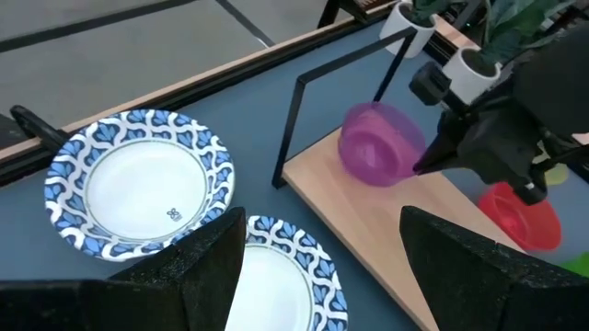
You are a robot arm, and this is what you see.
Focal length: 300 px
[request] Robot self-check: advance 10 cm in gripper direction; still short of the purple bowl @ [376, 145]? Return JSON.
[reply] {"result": true}
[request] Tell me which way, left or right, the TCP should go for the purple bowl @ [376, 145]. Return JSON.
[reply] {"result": "right"}
